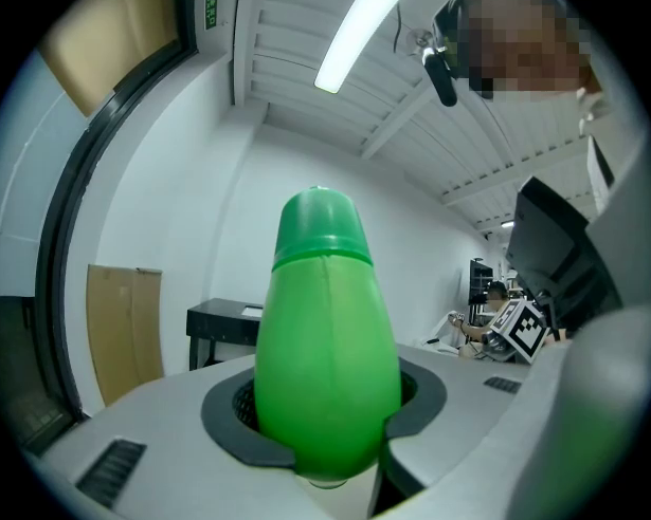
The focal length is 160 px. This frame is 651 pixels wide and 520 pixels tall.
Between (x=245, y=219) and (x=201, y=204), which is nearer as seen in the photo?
(x=201, y=204)

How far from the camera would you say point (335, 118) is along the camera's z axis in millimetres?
1415

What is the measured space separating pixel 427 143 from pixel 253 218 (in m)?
2.146

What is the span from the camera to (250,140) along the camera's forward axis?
1.204 metres

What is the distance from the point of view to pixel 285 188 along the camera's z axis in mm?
1398

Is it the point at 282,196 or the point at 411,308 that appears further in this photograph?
the point at 411,308

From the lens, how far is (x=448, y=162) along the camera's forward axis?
167.4 centimetres

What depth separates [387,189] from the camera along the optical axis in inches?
73.42

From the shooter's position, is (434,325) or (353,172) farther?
(434,325)

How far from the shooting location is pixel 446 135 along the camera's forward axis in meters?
1.312

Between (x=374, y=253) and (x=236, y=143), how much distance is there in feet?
5.545

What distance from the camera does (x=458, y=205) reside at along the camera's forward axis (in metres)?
2.512

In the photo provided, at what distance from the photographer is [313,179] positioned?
150.9 centimetres

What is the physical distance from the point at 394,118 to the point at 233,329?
216.4 cm

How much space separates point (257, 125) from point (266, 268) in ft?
4.698

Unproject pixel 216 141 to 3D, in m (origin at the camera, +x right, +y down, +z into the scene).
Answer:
(-0.916, -1.013, 1.005)

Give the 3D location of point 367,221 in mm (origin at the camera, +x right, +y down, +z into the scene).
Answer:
(461, -422, 1689)
